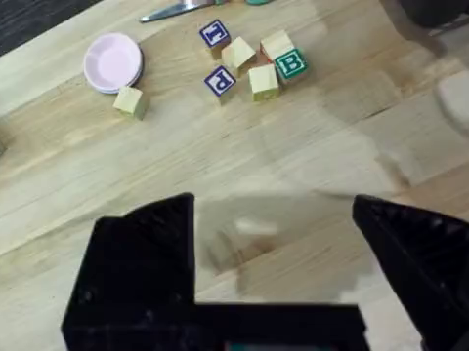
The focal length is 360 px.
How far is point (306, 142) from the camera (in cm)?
42.0
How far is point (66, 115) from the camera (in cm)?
48.7
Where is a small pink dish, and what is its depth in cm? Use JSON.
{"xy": [113, 59], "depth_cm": 47.9}
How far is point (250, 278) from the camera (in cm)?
40.5
